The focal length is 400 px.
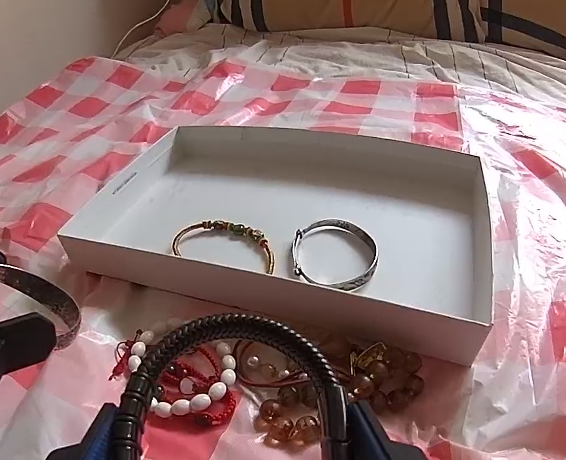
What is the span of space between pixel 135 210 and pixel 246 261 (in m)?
0.135

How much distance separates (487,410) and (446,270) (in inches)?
4.15

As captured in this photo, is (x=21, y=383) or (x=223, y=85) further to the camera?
(x=223, y=85)

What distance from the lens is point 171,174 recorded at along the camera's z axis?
0.385 m

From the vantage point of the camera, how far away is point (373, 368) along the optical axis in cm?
18.8

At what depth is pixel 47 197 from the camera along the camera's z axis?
0.346m

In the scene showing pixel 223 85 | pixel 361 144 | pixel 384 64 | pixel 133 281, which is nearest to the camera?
pixel 133 281

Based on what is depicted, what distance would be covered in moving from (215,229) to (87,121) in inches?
16.78

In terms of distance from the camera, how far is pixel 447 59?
2.241ft

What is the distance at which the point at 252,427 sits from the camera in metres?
0.173

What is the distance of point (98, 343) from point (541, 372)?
25.4 centimetres

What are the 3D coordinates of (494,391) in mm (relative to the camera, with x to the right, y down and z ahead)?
(113, 77, 176)

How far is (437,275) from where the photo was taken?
0.252 metres

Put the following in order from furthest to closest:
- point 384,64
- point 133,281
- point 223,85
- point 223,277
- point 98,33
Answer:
point 98,33, point 384,64, point 223,85, point 133,281, point 223,277

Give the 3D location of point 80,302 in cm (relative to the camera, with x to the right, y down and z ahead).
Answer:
(-14.5, 4.8, 26.0)

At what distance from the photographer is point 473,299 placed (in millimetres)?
233

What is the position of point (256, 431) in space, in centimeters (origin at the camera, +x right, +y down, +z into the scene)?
(-1.1, 9.4, 17.1)

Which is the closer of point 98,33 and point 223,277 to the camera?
point 223,277

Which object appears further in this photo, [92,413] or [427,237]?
[427,237]

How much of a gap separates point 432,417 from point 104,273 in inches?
9.30

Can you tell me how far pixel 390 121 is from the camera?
0.459m

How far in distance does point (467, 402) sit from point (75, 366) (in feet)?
0.691

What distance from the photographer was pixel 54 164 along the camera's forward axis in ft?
1.431
